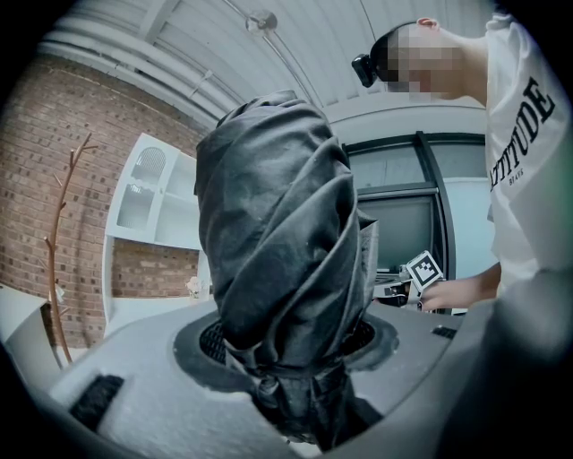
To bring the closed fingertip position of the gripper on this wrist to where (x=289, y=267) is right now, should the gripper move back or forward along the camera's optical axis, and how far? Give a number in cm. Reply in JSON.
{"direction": "back", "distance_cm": 4.8}

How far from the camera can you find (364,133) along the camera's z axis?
1273mm

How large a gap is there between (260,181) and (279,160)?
0.016 m

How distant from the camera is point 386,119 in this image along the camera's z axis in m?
1.023

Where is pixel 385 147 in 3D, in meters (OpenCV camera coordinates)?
(1.247, -1.028, 1.333)

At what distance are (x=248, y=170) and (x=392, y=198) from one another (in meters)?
1.566

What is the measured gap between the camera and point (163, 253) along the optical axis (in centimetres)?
86.8

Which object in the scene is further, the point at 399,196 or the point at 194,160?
the point at 399,196

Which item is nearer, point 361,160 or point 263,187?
point 263,187

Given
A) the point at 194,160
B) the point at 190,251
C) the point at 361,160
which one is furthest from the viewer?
the point at 361,160

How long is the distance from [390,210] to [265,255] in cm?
155.1

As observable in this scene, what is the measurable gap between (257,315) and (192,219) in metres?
1.265

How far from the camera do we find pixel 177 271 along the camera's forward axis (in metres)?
0.954

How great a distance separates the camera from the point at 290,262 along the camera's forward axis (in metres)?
0.062

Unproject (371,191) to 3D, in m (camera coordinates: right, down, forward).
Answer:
(0.852, -0.377, 1.213)

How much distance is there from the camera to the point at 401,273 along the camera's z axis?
278 mm

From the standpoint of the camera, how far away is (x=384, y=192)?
1.128 meters

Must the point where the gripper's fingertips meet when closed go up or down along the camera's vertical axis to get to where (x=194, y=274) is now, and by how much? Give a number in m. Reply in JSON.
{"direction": "down", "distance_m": 0.375}

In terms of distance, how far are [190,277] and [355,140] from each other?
7.713 ft

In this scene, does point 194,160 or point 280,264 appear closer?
point 280,264

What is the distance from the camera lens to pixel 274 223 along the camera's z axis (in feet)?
0.210

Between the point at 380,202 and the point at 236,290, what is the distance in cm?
155.5

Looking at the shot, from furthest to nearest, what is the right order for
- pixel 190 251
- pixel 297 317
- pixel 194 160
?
pixel 190 251, pixel 194 160, pixel 297 317

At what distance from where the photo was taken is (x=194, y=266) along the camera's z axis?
3.578ft

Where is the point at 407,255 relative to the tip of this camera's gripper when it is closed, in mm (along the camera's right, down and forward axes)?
(1227, 216, 986)

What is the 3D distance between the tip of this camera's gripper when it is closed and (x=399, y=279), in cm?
31.8

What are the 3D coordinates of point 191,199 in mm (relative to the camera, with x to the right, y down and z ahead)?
(-832, -255, 1023)
